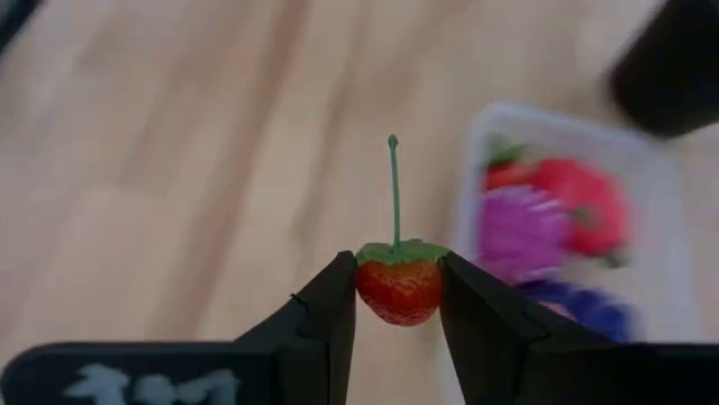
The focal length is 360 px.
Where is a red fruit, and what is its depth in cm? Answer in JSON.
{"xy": [580, 186], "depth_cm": 21.0}
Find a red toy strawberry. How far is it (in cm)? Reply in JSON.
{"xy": [398, 277], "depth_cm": 9.7}
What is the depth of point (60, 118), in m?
0.230
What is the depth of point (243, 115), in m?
0.247
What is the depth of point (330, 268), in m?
0.092
